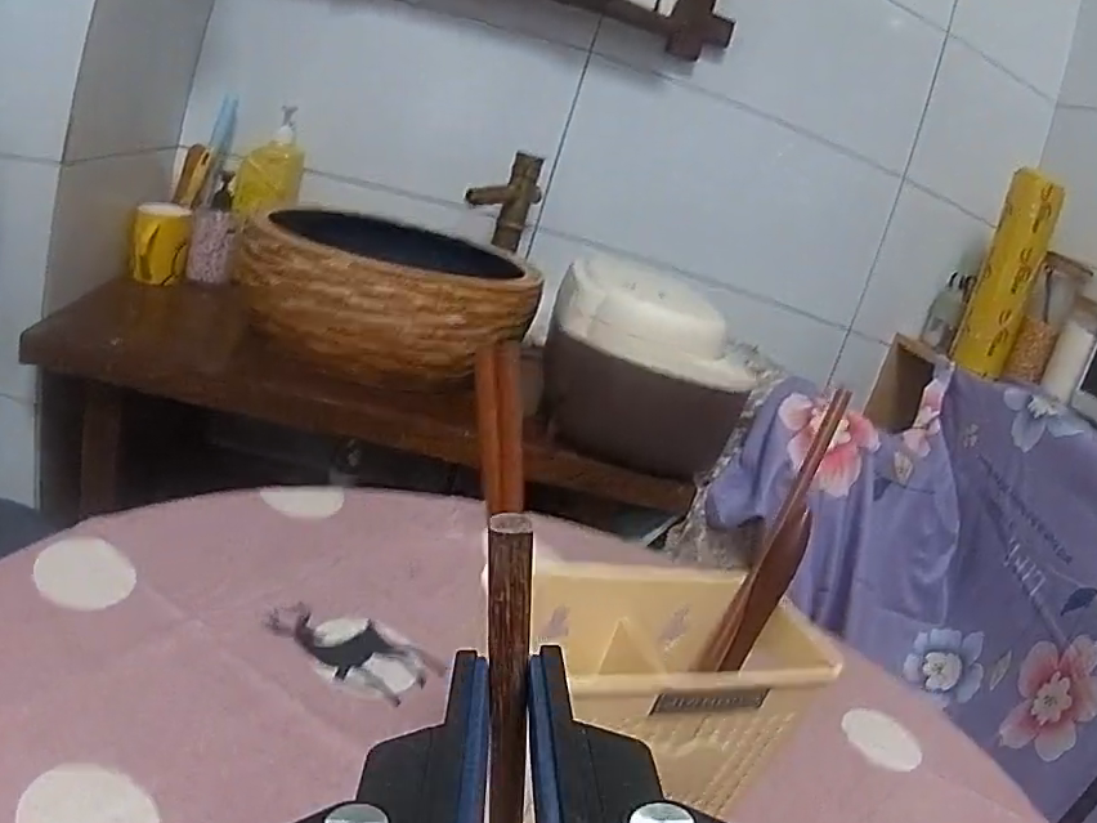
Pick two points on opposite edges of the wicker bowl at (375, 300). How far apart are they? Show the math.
True size ≈ 34.4 cm
Edge pixels: (235, 263), (517, 338)
Size in pixels = √((517 − 235)² + (338 − 263)²) = 292 px
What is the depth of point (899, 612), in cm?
95.5
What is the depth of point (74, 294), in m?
0.880
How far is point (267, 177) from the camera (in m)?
1.067
